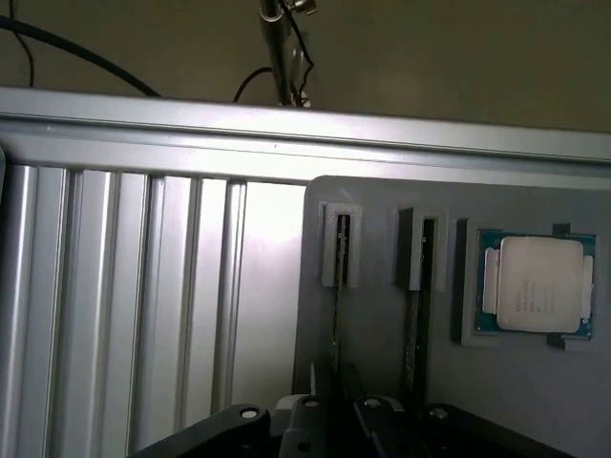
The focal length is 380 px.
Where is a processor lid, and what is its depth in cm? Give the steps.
Position in the image: (537, 283)
Edges: (540, 332), (546, 236)
Size in the image = sqrt((546 - 540)**2 + (332 - 236)**2) = 96 px
Physical size ~ 4.3 cm
Depth = focal length * physical size / size in the image = 380 * 4.3 / 96 = 17.0 cm
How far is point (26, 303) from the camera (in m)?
0.183
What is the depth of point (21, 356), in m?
0.182
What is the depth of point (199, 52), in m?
1.030
